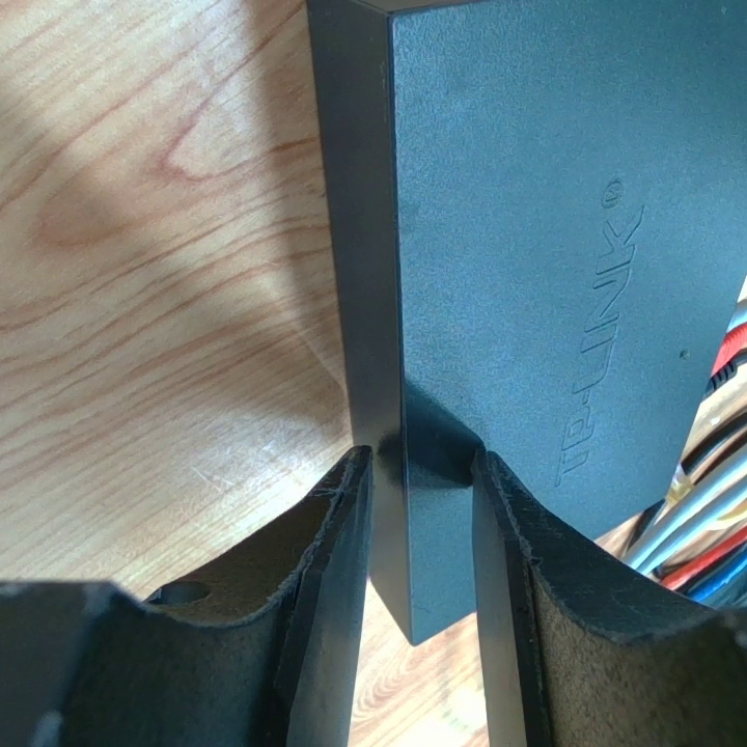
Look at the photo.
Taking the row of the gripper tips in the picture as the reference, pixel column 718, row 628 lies below it.
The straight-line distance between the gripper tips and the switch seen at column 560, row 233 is 5.9 cm.
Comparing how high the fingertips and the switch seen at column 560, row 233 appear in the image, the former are lower.
